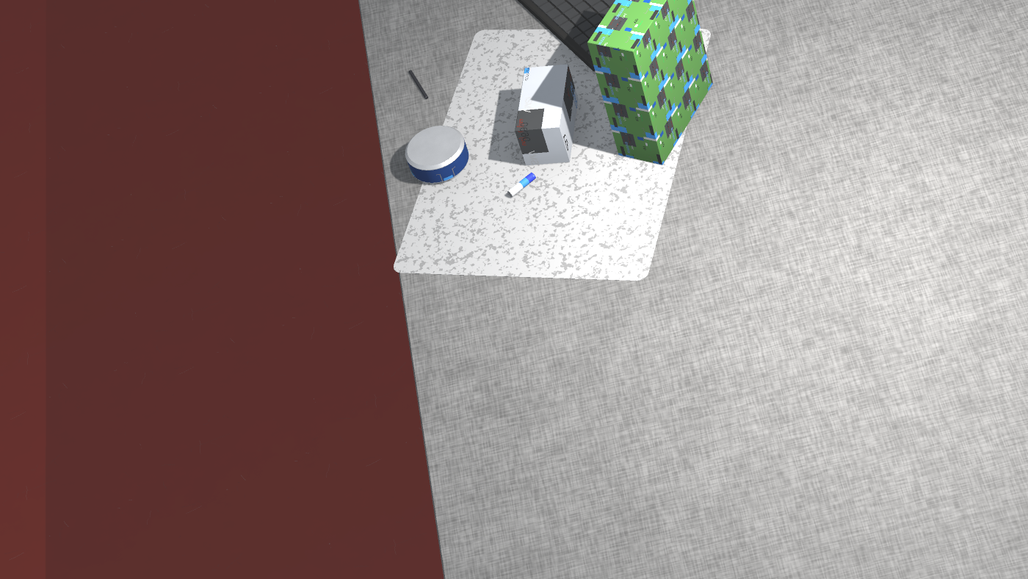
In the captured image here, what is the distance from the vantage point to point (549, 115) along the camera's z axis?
3.080 m

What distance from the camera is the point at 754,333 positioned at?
2838mm

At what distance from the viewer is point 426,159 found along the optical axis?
123.22 inches

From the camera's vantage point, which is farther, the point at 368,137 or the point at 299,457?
the point at 368,137

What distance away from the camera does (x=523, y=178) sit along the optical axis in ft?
10.167

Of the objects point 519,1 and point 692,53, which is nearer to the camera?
point 692,53

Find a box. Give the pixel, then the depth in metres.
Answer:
(650, 73), 2.970 metres

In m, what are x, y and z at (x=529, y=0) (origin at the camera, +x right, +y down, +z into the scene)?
(0.023, -0.425, 3.332)

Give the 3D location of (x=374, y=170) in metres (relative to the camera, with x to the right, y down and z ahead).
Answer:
(-0.281, -0.238, 4.547)

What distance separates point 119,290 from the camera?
4.490 meters

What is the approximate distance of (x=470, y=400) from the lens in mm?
2873

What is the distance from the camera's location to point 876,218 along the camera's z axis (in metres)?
2.917

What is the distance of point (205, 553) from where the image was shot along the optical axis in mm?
4003

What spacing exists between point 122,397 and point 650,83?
66.03 inches

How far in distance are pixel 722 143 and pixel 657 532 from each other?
635 mm

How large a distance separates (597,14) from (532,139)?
0.285 meters

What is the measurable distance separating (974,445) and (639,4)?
741 mm

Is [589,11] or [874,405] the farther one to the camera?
[589,11]
